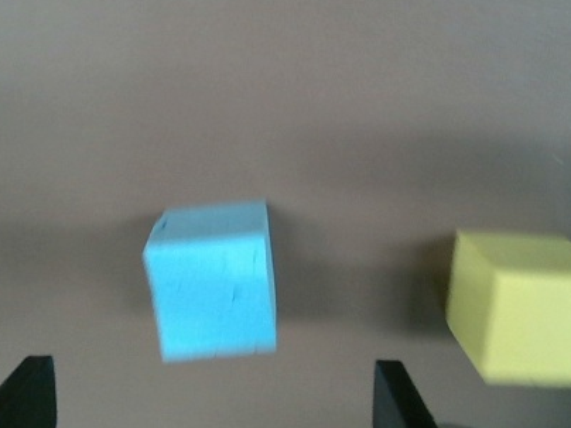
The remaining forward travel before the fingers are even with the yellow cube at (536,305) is 0.100 m.
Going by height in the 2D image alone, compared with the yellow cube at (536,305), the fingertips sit lower.
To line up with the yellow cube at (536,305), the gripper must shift right.
